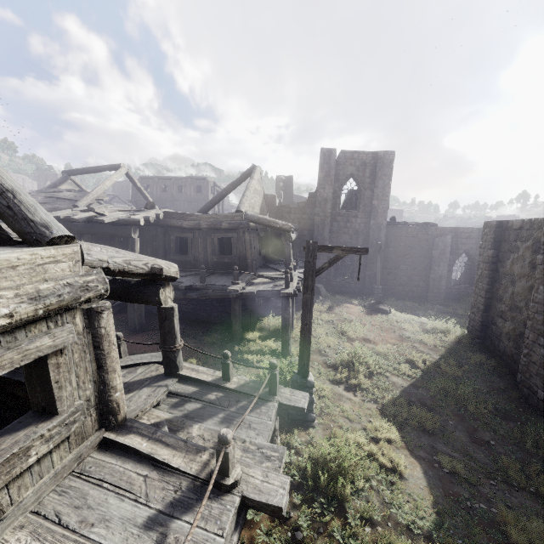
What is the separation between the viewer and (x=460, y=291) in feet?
76.3

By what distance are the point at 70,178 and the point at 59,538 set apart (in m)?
22.8

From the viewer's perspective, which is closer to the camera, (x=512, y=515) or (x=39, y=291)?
(x=39, y=291)

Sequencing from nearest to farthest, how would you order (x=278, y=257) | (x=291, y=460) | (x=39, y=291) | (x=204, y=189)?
(x=39, y=291), (x=291, y=460), (x=278, y=257), (x=204, y=189)

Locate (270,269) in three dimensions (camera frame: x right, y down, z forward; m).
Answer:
(-0.08, -0.13, 16.02)

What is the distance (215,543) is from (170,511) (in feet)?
2.29

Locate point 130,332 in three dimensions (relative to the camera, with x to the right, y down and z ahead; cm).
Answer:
(-651, 280, 1252)

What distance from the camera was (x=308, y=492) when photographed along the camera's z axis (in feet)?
17.1

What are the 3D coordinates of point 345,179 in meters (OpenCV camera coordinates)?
(6.26, -7.85, 23.16)

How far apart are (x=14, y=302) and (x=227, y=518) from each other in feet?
11.6

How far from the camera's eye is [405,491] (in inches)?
214

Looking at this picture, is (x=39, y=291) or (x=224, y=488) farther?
(x=224, y=488)

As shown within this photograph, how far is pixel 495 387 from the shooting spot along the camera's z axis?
1014 cm

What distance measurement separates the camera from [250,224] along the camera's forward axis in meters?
13.9

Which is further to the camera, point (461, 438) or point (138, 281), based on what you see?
point (461, 438)

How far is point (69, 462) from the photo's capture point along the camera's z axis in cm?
369

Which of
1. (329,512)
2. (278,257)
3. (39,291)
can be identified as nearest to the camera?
(39,291)

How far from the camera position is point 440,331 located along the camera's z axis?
1437 cm

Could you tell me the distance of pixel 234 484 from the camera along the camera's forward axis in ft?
12.4

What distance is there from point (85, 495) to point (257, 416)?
9.41 feet

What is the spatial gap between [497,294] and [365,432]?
389 inches

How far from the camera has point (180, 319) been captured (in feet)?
48.2

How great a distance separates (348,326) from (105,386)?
40.8ft
